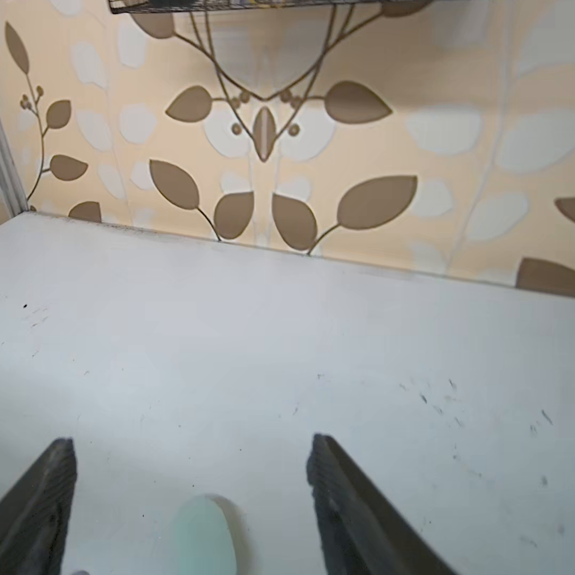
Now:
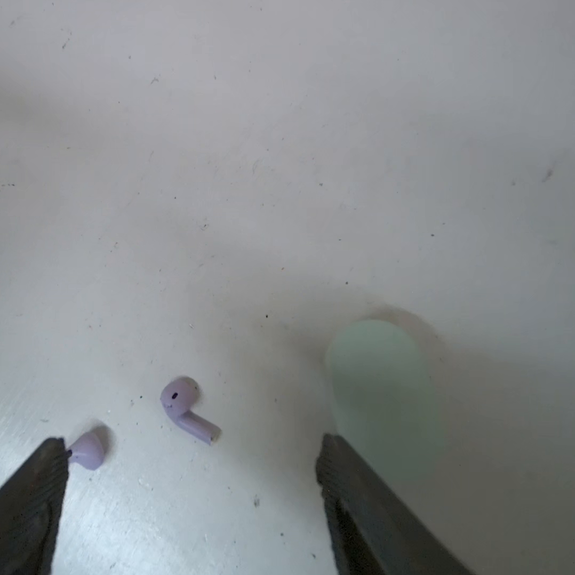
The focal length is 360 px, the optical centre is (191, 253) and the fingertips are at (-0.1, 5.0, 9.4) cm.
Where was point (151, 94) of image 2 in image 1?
[84, 380]
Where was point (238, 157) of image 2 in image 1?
[132, 413]
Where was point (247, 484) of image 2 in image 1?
out of view
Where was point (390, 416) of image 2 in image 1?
[204, 558]
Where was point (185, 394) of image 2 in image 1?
out of view
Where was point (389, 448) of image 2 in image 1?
out of view
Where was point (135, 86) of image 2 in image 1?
[75, 374]
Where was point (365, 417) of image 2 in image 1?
[190, 562]
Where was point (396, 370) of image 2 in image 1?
[206, 526]
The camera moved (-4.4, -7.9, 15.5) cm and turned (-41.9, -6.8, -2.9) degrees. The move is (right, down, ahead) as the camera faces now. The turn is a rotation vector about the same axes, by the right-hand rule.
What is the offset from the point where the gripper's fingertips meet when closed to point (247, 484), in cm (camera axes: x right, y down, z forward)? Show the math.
Match in image 1: out of view, so can't triangulate
Estimated depth ≈ 16.9 cm
Right of the camera ≈ 2.6 cm
Down from the camera ≈ 10.2 cm
From the fingertips = (right, down, depth) - fingertips = (2.6, 10.2, 16.9) - (-0.1, 5.0, 9.4) = (2.7, 5.2, 7.5) cm
Would the fingertips close on that exact spot? no
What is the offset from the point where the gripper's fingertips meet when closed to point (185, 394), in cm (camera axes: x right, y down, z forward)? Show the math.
Match in image 1: out of view, so can't triangulate
Estimated depth ≈ 17.8 cm
Right of the camera ≈ -0.3 cm
Down from the camera ≈ 6.6 cm
From the fingertips = (right, down, depth) - fingertips = (-0.3, 6.6, 17.8) - (-0.1, 5.0, 9.4) = (-0.2, 1.6, 8.4) cm
Would the fingertips close on that exact spot? no
